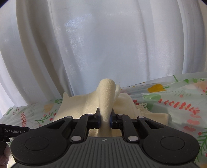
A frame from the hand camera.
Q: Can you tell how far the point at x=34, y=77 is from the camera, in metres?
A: 0.336
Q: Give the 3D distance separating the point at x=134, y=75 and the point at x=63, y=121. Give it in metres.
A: 0.340
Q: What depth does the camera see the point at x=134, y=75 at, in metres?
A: 0.370
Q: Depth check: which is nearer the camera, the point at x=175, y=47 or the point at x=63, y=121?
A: point at x=63, y=121
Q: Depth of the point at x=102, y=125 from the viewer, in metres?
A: 0.105
